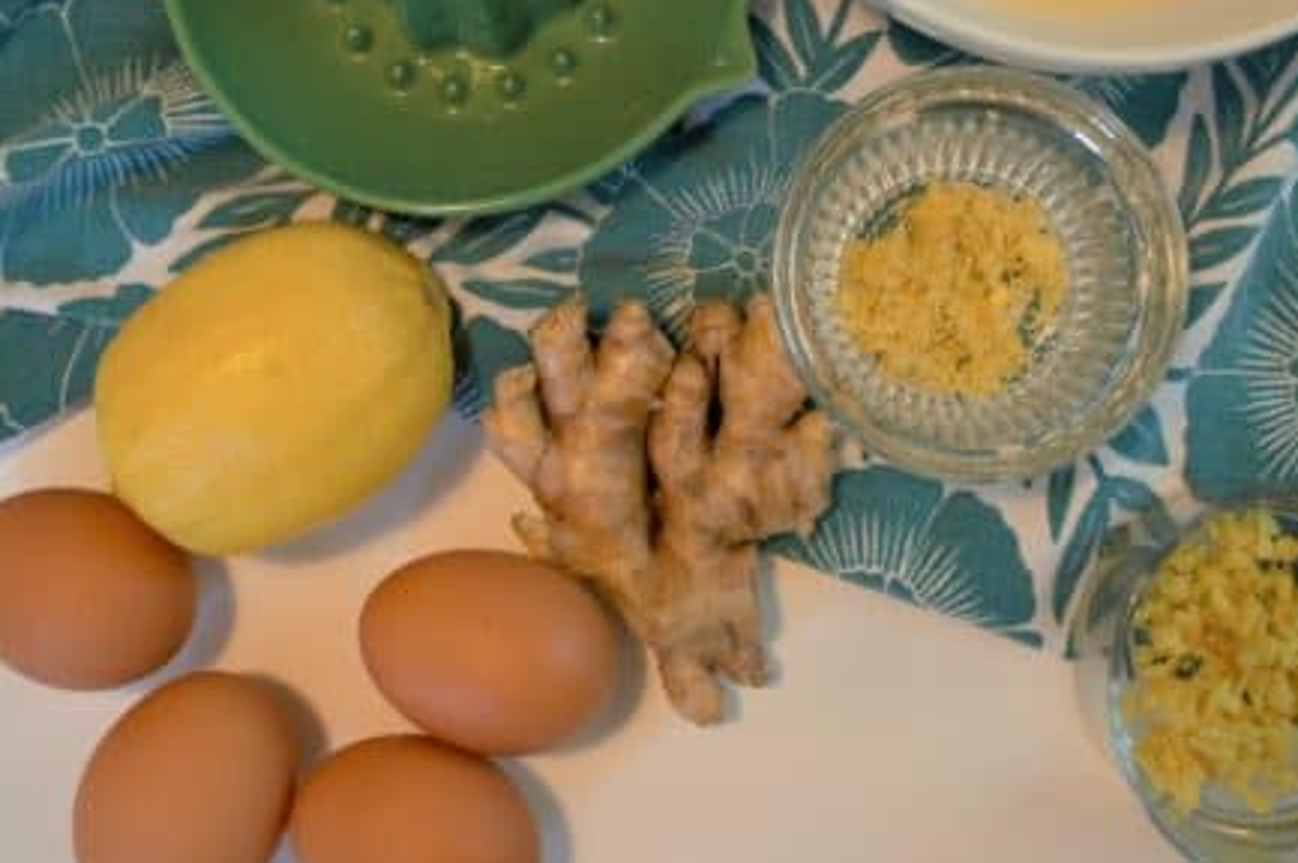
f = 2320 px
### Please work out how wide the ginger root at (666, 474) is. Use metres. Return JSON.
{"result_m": 0.073}

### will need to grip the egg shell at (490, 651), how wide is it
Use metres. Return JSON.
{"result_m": 0.042}

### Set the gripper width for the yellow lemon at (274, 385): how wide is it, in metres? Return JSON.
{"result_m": 0.061}

